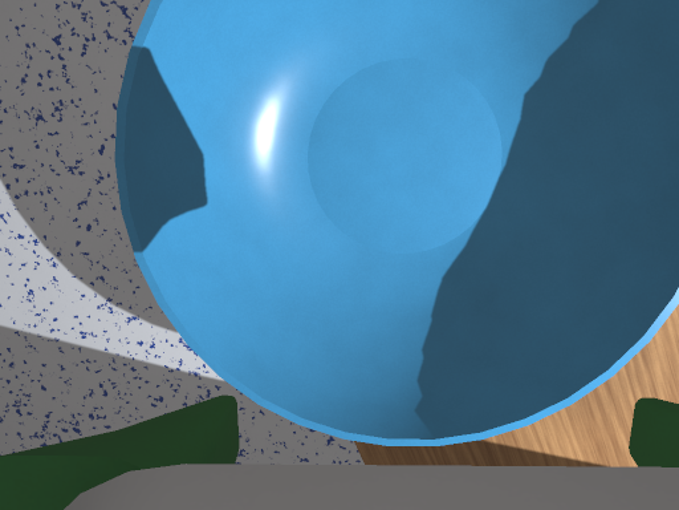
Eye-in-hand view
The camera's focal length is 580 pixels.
Need depth of the bowl at 406,202 from the camera. [inches] Round it. Just the number.
10
Is the spot at 275,272 nearer to the camera than the spot at 598,0, or the other way round?
spot at 598,0
Give the 3D distance separating the bowl at 406,202 and the spot at 322,94. [inches] Round it. Just the number.
2
What's the straight distance from the spot at 275,272 over to the spot at 581,258 in inches? Round it. Just the number.
5
Depth to the spot at 568,191, please. [inches] Round it. Just the number.
9
